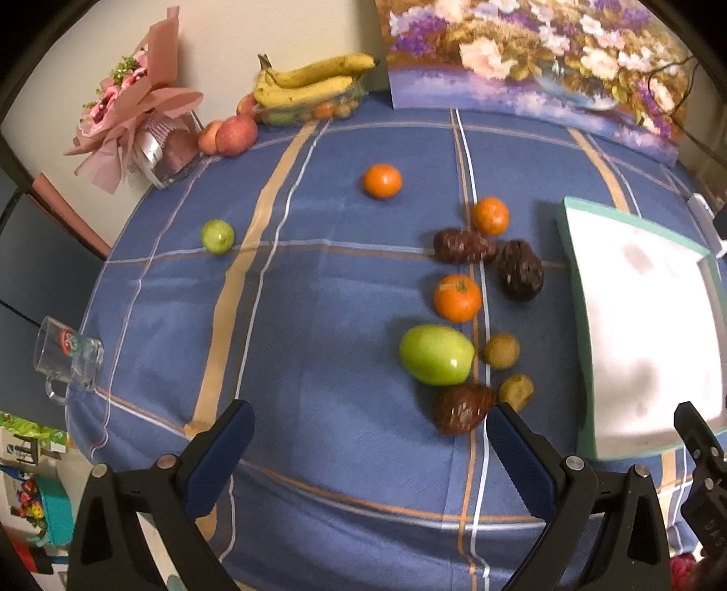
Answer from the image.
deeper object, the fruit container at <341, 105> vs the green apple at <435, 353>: the fruit container
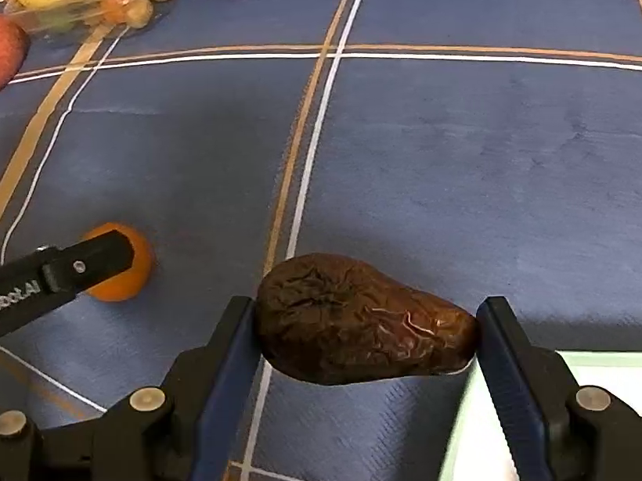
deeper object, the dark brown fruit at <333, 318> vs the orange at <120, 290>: the orange
